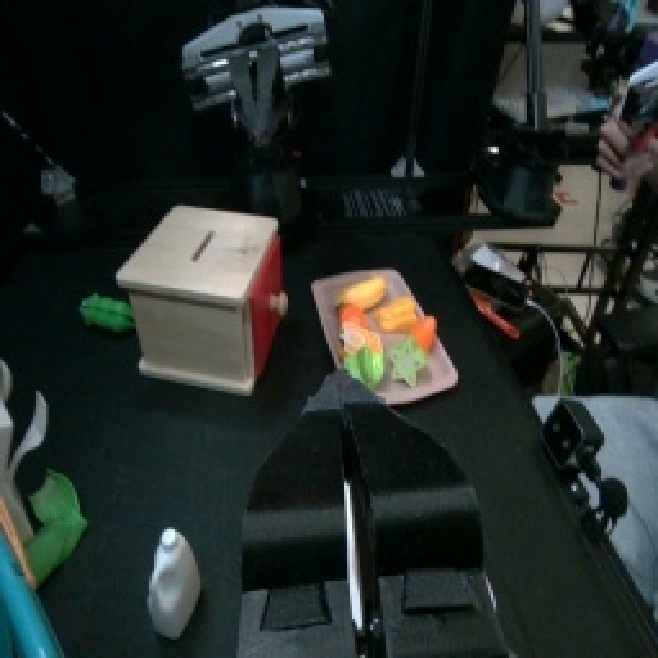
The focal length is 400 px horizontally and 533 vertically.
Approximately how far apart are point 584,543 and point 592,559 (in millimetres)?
11

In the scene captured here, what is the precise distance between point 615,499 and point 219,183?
70.0 centimetres

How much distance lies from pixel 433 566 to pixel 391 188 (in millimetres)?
759

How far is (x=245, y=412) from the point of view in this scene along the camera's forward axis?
0.460m

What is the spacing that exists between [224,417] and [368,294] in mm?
230

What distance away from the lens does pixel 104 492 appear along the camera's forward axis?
0.389 meters

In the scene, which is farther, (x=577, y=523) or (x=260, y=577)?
(x=577, y=523)

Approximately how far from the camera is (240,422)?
450 mm

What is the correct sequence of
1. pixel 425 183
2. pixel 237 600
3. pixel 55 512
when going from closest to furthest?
1. pixel 237 600
2. pixel 55 512
3. pixel 425 183

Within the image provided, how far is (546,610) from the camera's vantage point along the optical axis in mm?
332

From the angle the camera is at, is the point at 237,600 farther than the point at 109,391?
No

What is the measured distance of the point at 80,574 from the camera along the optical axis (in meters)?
0.341

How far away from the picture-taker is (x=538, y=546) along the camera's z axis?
14.46 inches

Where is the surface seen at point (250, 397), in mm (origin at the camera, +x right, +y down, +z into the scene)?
(-93, 57, 473)

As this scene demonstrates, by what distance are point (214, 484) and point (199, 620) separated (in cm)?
10.0

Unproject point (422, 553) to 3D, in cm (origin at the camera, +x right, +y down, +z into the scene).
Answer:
(1.6, 2.9, 7.1)

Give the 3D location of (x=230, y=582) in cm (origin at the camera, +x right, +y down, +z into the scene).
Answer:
(-1.7, 3.2, 6.9)

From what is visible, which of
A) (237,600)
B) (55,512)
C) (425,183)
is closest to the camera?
(237,600)

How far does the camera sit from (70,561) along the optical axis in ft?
1.138

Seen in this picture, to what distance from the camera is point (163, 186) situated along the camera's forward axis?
762 mm

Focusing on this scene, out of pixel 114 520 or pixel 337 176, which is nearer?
pixel 114 520

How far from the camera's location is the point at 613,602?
0.336m
